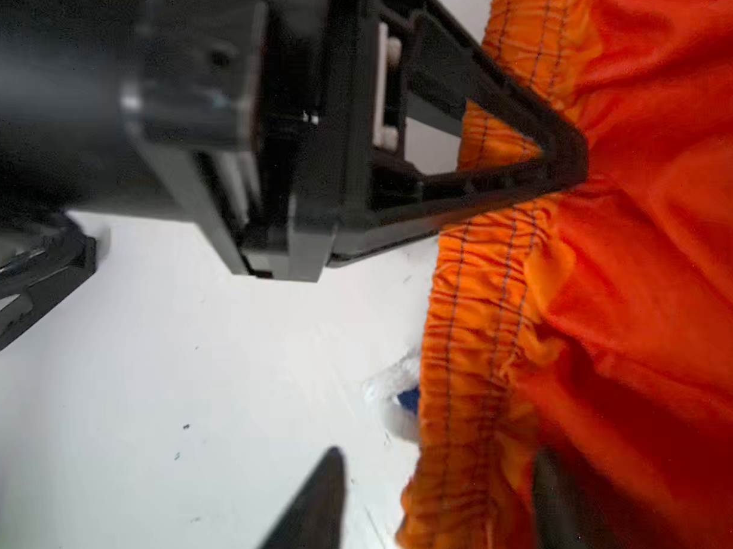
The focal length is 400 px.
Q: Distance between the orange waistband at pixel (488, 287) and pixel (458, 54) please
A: About 6.0cm
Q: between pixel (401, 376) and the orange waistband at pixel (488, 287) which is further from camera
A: Pixel (401, 376)
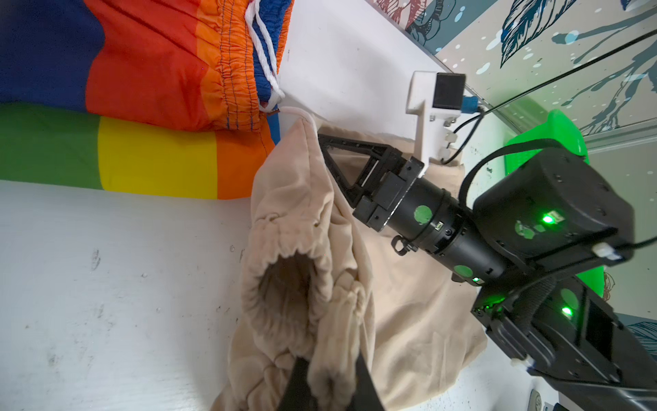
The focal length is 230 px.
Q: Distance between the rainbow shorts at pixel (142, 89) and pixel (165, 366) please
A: About 18.8cm
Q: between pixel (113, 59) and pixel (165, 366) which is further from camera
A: Pixel (165, 366)
